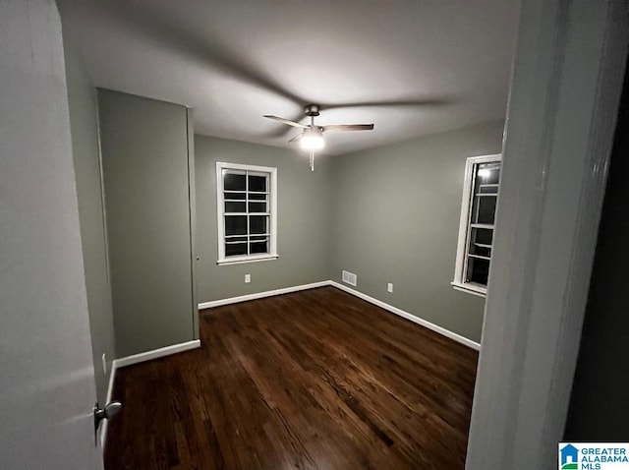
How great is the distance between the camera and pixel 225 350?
2578mm

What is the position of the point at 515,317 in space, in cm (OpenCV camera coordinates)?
(34, 14, 42)

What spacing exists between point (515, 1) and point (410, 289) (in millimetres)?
2934

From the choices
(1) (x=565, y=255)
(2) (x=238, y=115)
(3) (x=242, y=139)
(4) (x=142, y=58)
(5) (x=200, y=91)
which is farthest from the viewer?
(3) (x=242, y=139)

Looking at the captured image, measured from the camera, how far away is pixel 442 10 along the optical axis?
3.79 feet

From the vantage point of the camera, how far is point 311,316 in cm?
345

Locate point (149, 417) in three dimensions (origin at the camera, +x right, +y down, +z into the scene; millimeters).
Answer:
(-1165, 1290, 1750)

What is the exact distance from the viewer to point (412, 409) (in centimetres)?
188

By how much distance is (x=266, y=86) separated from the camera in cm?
190

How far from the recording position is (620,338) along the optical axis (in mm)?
406

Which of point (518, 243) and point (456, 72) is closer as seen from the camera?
point (518, 243)

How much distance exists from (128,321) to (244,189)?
7.37 ft

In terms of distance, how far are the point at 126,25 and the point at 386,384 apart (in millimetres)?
3000

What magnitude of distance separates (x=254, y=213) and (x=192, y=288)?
1641 millimetres

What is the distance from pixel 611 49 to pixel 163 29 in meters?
1.77

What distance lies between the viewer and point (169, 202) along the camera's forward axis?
7.65ft

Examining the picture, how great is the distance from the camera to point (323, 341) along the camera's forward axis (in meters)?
2.80

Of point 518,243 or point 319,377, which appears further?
point 319,377

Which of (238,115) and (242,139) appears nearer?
(238,115)

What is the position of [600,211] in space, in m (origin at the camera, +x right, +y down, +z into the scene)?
(0.46, -0.04, 0.40)

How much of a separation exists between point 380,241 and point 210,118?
2.76m

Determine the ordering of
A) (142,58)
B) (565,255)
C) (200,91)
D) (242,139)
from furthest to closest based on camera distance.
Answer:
(242,139) → (200,91) → (142,58) → (565,255)

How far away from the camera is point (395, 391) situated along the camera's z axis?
2.06 m
